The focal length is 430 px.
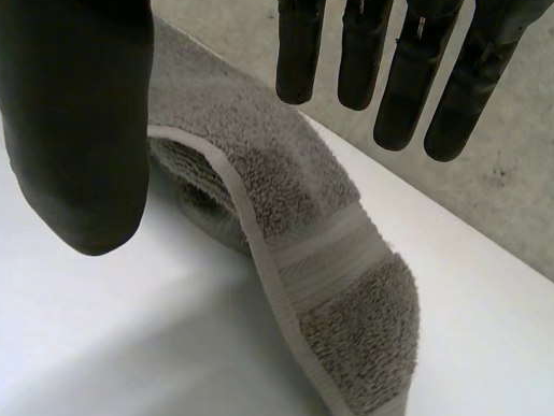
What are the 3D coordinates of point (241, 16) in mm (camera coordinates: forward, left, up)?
(703, 58, 319)

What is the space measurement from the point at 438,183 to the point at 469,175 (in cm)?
4.1

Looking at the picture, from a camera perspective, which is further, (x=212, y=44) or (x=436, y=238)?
(x=212, y=44)

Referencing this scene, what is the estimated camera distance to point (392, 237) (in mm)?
422

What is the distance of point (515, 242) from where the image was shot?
1.712ft

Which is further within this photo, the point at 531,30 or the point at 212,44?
the point at 212,44

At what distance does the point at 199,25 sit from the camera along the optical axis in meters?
0.753

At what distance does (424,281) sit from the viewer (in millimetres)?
383

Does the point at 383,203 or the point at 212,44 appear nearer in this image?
the point at 383,203

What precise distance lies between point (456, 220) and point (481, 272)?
0.101m

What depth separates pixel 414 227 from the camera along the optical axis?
0.466 m

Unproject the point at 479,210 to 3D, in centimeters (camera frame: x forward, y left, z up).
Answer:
(54.0, -26.4, -0.3)

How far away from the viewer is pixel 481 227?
0.541 meters

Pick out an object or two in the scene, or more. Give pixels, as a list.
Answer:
- white tabletop [116,370]

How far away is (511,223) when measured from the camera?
52.1 centimetres

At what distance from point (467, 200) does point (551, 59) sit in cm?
19.1

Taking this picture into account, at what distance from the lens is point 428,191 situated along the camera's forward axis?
573 millimetres

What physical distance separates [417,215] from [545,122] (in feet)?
0.617
